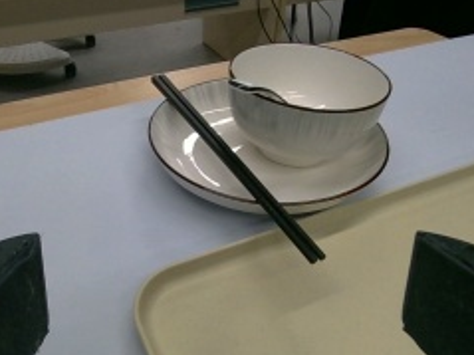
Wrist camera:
Input: Does a 200mm opening suffice to grasp the bowl located at <330, 84> across its width?
Output: Yes
Input: For this photo, is the chopstick or the bowl located at <330, 84> closer to the camera?
Output: The chopstick
Input: How far is the chopstick located at <290, 227> to the bowl located at <330, 84>? Measure in millimeters.
Output: 161mm
